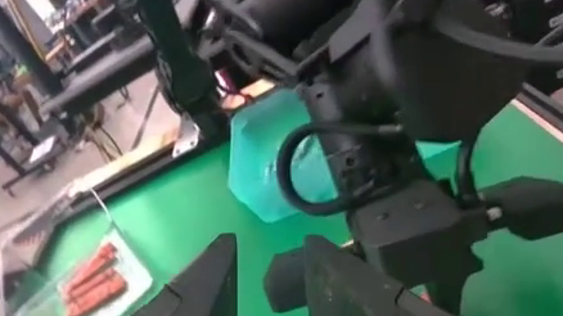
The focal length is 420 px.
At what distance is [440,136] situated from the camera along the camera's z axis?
19.3cm

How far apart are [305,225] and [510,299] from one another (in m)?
0.204

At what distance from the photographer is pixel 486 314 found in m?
0.299

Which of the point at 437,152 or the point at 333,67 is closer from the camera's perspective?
the point at 333,67

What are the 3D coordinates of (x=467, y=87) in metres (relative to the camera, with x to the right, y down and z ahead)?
(0.079, -0.030, 0.192)

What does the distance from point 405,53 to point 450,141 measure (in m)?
0.044

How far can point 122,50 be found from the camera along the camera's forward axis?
1049 millimetres

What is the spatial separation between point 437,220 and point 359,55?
8.7 centimetres

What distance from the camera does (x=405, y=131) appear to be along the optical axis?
196mm

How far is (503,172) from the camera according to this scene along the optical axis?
0.388 metres

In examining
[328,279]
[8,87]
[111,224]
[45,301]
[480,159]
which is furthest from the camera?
[8,87]

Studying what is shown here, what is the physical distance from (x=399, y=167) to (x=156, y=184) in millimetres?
535

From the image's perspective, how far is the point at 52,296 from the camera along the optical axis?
571 millimetres

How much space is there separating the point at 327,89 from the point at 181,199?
43.1 cm

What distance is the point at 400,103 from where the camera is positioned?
192 mm

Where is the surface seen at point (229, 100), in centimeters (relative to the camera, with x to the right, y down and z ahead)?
(-9.5, -10.1, 74.4)

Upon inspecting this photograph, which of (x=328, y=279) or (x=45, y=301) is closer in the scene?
(x=328, y=279)

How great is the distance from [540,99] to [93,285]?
1.844 ft

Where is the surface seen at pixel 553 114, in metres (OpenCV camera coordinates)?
(0.249, -0.039, 0.415)

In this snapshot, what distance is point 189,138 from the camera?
72.3cm

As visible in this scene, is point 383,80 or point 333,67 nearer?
point 383,80

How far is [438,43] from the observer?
0.189 m

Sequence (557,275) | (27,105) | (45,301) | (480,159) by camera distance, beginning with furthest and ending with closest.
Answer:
(27,105)
(45,301)
(480,159)
(557,275)
